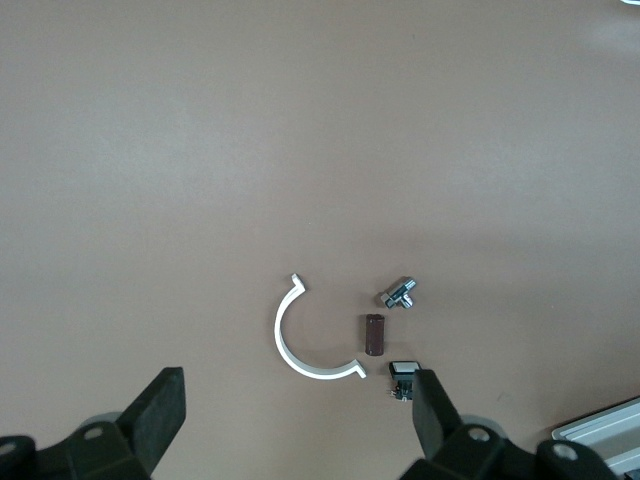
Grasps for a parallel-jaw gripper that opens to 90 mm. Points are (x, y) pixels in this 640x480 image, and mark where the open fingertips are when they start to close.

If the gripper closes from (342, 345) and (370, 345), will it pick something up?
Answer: No

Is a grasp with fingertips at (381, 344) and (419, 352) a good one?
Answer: No

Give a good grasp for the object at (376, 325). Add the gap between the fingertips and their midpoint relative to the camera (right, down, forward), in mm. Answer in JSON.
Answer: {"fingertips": [[359, 332], [387, 332]], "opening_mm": 46, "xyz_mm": [81, 144, 628]}

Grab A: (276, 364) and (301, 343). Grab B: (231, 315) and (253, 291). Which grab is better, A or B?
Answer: A

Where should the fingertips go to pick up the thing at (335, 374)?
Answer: [[279, 358], [296, 347]]

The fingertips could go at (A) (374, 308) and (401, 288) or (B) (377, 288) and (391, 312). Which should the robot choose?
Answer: B

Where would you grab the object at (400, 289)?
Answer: [[391, 280], [411, 310]]

